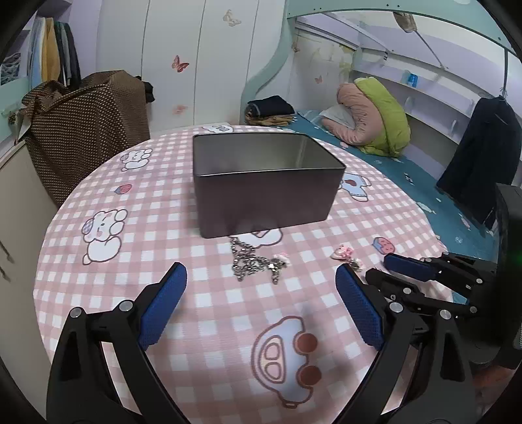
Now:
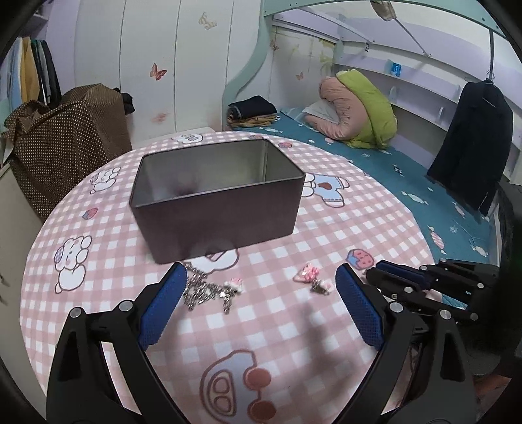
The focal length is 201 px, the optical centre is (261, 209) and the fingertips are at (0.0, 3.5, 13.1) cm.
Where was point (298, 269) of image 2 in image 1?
[335, 249]
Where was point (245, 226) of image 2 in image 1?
[291, 206]
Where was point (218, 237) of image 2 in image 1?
[264, 216]
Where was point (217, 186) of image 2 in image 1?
[267, 168]
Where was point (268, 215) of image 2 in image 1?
[311, 198]
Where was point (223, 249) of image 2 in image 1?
[267, 227]
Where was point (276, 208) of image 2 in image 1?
[318, 193]
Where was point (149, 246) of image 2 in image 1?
[199, 219]
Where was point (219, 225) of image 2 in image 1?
[267, 204]
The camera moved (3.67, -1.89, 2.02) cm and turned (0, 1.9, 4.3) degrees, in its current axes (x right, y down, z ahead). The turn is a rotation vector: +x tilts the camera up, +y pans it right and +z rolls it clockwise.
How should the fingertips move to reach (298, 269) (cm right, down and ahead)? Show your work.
Match in image 1: (335, 249)
Lens distortion: too large to triangulate
Depth ≈ 17.0 cm
Right of the camera ≈ 3.3 cm
Down from the camera ≈ 5.3 cm
Offset = (right, down, depth) − fingertips = (3.3, 5.3, 17.0) − (0.0, 3.5, 13.1) = (3.3, 1.8, 3.9) cm
Is that point where the fingertips would close? no
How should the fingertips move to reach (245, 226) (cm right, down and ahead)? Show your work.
Match in image 1: (291, 206)
Lens distortion: small
With the camera's turn undone = (291, 206) rotated by (0, -1.9, -4.3) degrees = (284, 204)
Shift in x = 284 − 245 = 39 px
Pixels from centre = 284 − 261 = 23 px
Depth = (focal length × move right − pixels from centre × move ahead) / shift = (201 × 3.67 − 23 × 2.02) / 39 = (737.67 − 46.46) / 39 = 691.21 / 39 = 17.7 cm
Right of the camera = (x − centre x) × depth / focal length = (245 − 261) × 17.7 / 201 = -1.4 cm
Down from the camera = (y − centre y) × depth / focal length = (226 − 209) × 17.7 / 201 = 1.5 cm
Offset = (right, down, depth) − fingertips = (-1.4, 1.5, 17.7) − (0.0, 3.5, 13.1) = (-1.4, -2.0, 4.6) cm
Is that point where the fingertips would close? no
